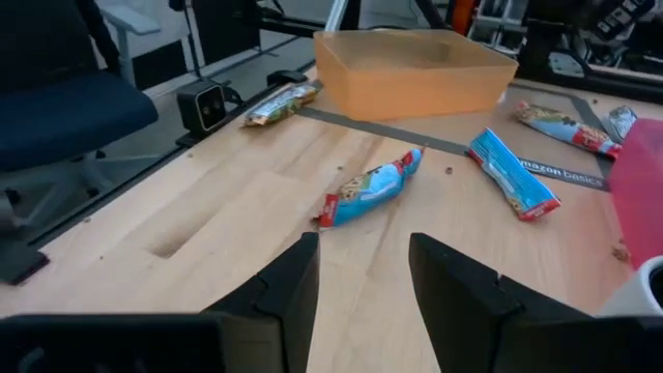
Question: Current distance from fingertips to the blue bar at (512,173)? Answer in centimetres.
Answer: That's about 27.7 centimetres.

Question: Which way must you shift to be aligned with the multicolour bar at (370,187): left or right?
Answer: The multicolour bar at (370,187)? right.

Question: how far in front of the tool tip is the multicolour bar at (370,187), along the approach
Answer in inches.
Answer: 7.0 inches more.

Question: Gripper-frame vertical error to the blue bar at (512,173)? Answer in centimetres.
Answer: The up/down move of the end effector in its own frame that lines it up with the blue bar at (512,173) is 4.6 centimetres down.

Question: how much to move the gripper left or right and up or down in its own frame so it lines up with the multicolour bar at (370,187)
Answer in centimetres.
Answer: It's 2.2 centimetres right and 4.6 centimetres down in the gripper's frame.

